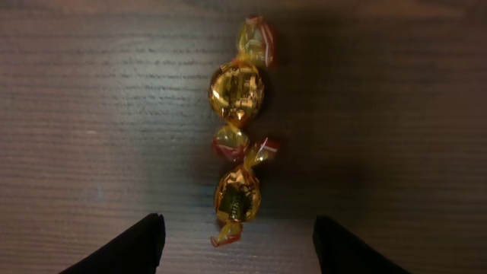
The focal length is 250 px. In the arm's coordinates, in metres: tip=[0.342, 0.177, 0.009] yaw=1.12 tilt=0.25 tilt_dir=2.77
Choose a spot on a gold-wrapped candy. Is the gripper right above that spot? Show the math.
Gold-wrapped candy: pixel (237, 192)
Where the gripper would land: (243, 201)
Offset right in the picture ≈ -0.002 m
Offset up in the picture ≈ 0.005 m
Picture right, in the arm's axes = (cos(yaw), sin(yaw)) = (cos(1.12), sin(1.12)) = (0.436, 0.900)
Picture up, in the arm's axes = (-sin(yaw), cos(yaw)) = (-0.900, 0.436)
Move = offset right · picture right + offset up · picture up = -0.002 · (0.436, 0.900) + 0.005 · (-0.900, 0.436) = (-0.005, 0.000) m
Target = tip + move = (0.342, 0.177) + (-0.005, 0.000) = (0.337, 0.177) m
Length of the move = √((-0.005)² + 0.000²) = 0.005 m
Lined up (within 0.02 m)? 0.005 < 0.02, so yes
